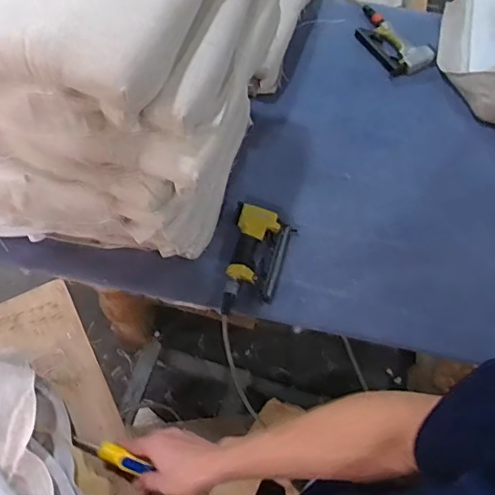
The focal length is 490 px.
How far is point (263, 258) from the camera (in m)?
1.04
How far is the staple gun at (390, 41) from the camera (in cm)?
136.2
